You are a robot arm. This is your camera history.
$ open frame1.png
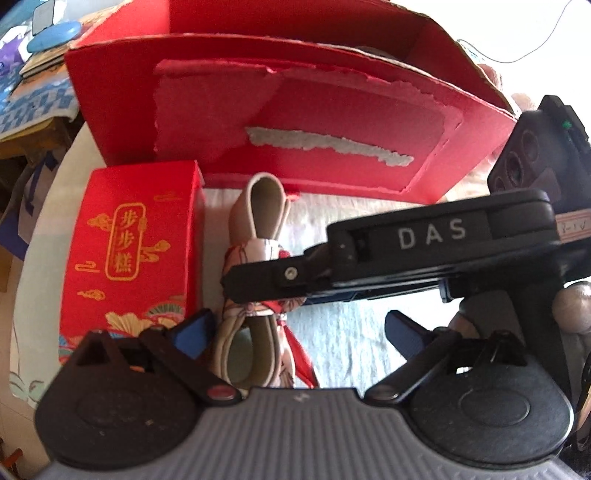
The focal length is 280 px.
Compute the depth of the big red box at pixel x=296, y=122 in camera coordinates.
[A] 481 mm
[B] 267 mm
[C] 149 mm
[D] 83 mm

C

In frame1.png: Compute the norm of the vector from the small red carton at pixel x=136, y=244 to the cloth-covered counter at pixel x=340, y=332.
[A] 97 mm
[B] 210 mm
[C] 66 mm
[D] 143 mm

D

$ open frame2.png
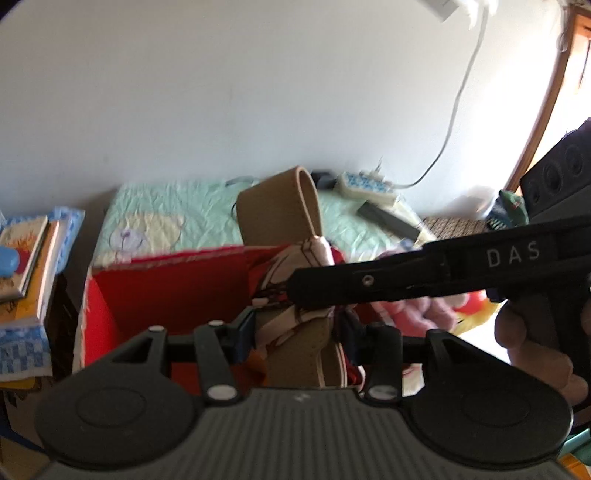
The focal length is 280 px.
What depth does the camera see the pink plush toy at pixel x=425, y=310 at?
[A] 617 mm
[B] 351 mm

B

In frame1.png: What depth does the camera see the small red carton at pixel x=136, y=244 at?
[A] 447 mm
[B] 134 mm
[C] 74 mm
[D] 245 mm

B

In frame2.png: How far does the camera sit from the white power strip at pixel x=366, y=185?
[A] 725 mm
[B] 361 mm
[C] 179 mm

A

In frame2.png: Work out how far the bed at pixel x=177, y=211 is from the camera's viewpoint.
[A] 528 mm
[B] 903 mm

A

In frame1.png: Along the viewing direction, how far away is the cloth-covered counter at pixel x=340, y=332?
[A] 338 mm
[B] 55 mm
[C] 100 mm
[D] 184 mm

D

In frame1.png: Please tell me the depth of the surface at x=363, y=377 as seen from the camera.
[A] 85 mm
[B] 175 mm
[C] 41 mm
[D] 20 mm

B

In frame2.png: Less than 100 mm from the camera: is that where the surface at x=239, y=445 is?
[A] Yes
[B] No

A

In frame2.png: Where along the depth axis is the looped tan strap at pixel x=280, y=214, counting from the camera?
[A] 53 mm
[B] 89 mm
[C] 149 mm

C

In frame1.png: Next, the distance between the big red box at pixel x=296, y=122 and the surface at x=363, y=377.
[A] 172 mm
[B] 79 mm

A

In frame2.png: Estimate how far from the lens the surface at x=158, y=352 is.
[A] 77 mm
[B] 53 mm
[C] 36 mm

A

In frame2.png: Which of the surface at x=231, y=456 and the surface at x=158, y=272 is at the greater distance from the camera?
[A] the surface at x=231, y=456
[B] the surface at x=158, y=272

B

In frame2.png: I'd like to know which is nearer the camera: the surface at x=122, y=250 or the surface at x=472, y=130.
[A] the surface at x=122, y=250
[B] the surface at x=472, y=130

A

